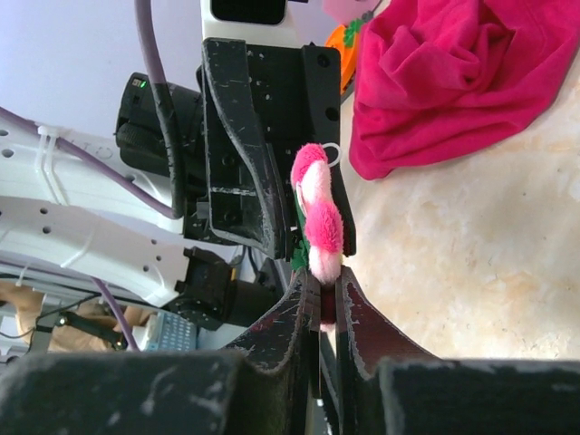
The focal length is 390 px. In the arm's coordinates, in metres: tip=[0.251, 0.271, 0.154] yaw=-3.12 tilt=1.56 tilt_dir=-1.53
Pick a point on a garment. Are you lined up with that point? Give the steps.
Garment: pixel (465, 59)
Spot straight below the gripper: (553, 349)
Offset right in the image ≈ 0.042 m (as if seen from straight overhead; perspective puts the point's pixel left of the landing spot)
Offset up in the image ≈ 0.172 m
Image right, in the arm's axes = (cos(yaw), sin(yaw)) = (cos(-3.12), sin(-3.12)) = (-1.000, -0.022)
Image up, in the arm's axes = (-sin(yaw), cos(yaw)) = (0.022, -1.000)
Move = offset right · image right + offset up · image up = 0.042 · (-1.000, -0.022) + 0.172 · (0.022, -1.000) = (-0.038, -0.173) m
Target = tip + move = (0.251, 0.271) + (-0.038, -0.173) = (0.213, 0.098) m
Distance to move = √((-0.038)² + (-0.173)²) = 0.177 m
Lined up (within 0.02 m)? 0.177 ≥ 0.02, so no
